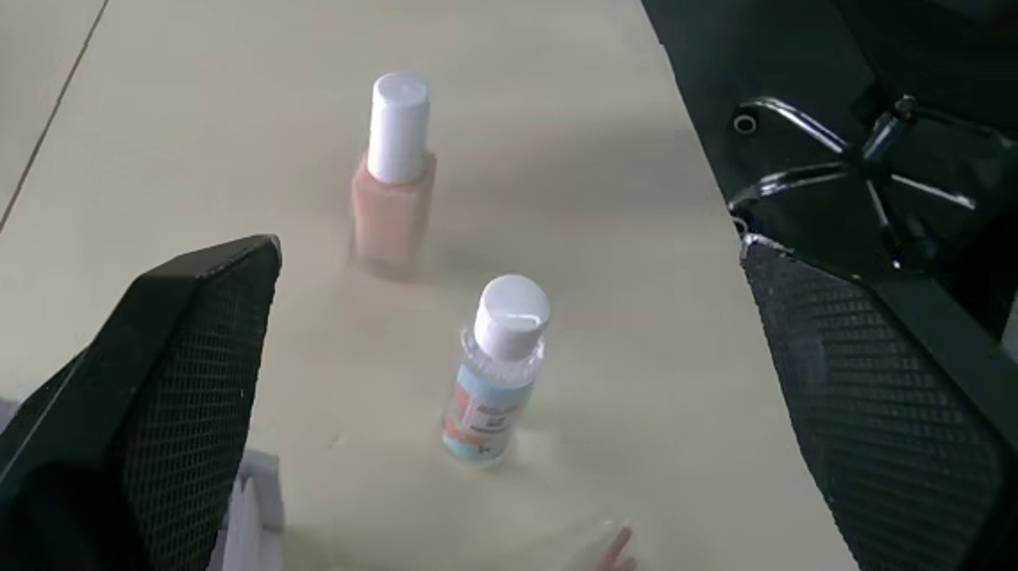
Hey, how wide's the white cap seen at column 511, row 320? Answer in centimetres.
2.4 centimetres

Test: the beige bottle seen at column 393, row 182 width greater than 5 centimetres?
Nope

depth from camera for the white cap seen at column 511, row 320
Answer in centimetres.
22.5 centimetres

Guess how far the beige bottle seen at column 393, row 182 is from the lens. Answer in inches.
11.9 inches

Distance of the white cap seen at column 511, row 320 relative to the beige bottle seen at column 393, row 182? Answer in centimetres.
9.9 centimetres

